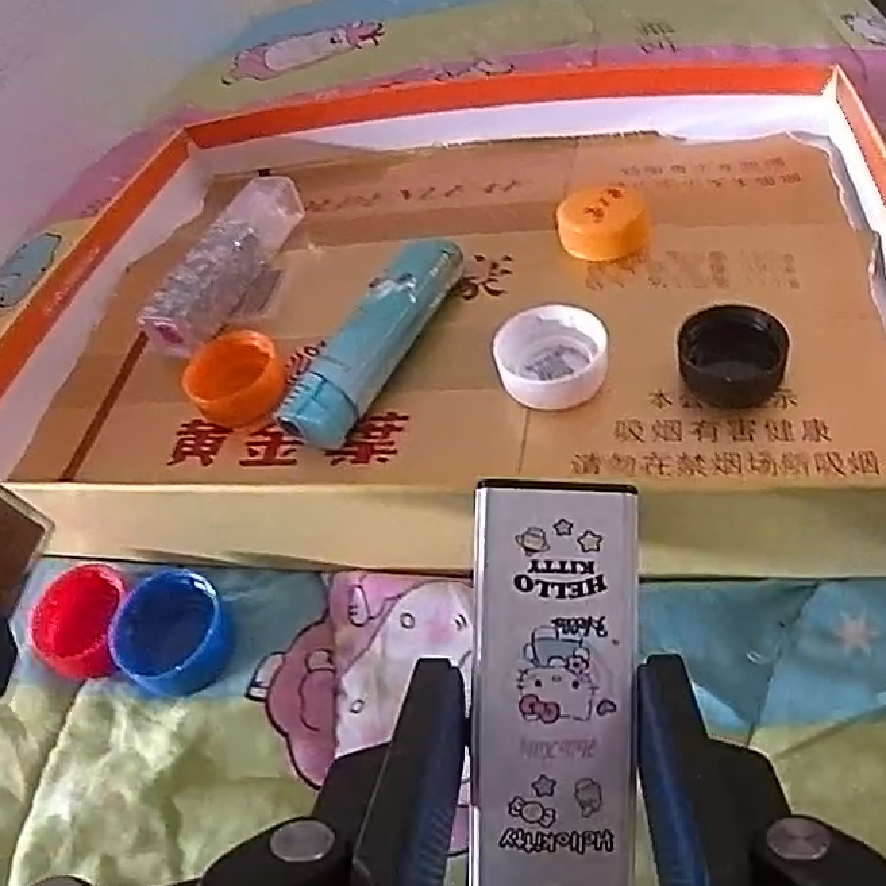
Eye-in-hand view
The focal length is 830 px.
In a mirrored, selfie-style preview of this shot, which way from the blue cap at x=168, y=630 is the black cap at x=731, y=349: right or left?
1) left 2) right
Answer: 1
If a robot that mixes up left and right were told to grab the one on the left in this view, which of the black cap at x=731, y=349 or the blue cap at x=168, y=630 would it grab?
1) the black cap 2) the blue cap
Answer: 1
